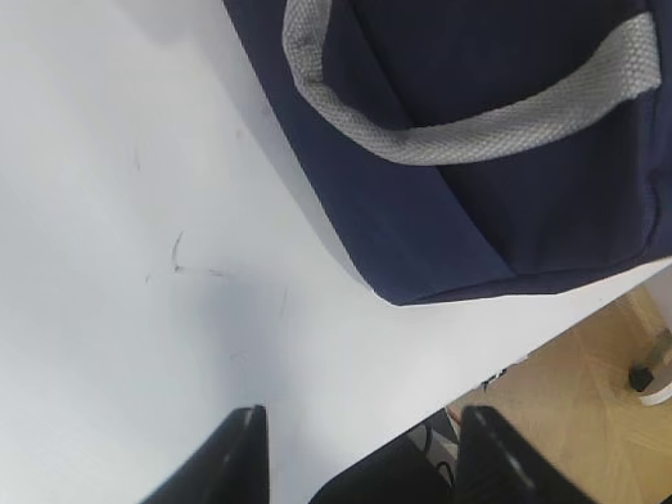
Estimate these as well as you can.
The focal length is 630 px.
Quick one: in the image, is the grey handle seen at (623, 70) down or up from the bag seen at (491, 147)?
up
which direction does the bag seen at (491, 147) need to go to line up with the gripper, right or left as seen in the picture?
left
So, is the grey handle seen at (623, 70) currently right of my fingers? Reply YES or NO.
YES
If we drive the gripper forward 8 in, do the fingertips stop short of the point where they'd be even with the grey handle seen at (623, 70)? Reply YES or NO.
NO
